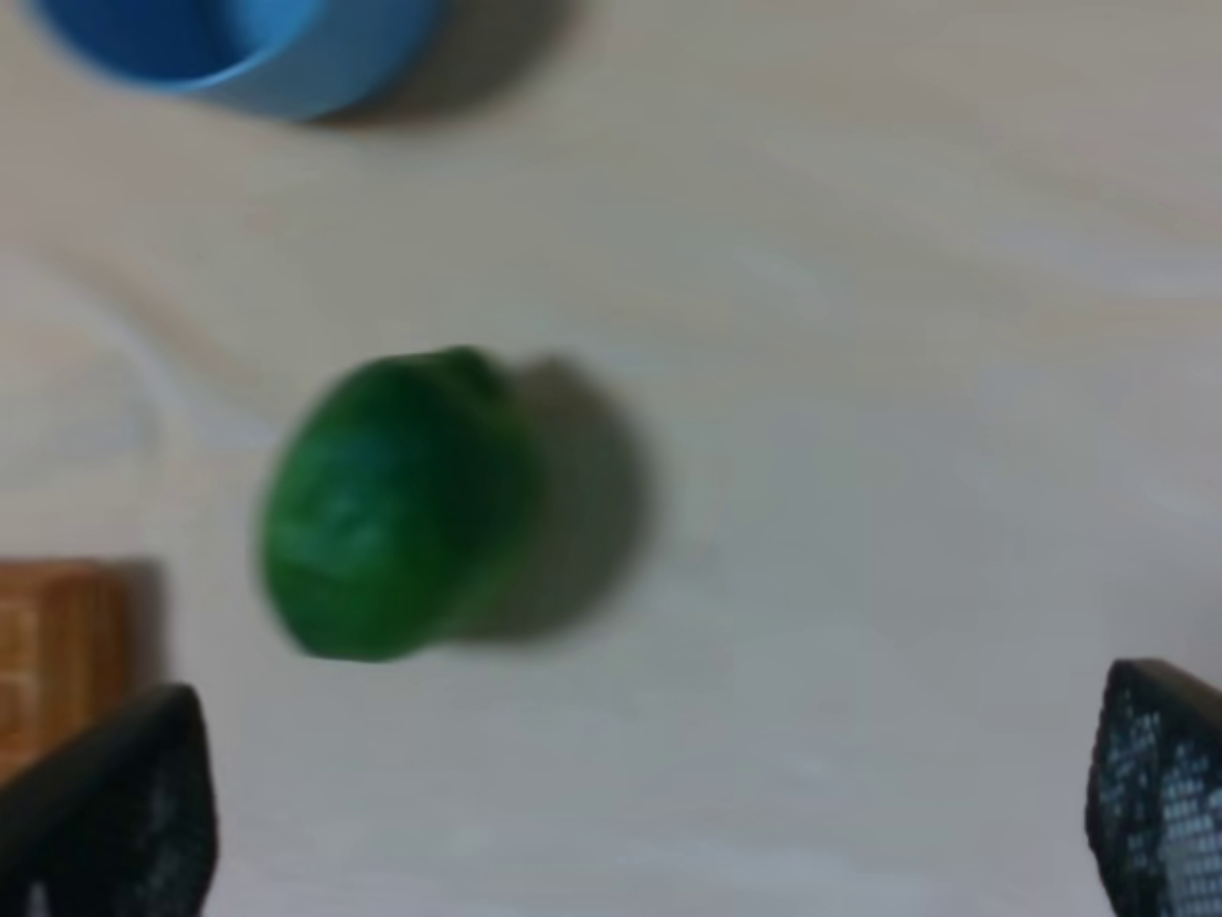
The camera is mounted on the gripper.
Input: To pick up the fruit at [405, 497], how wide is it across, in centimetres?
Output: approx. 7.6 centimetres
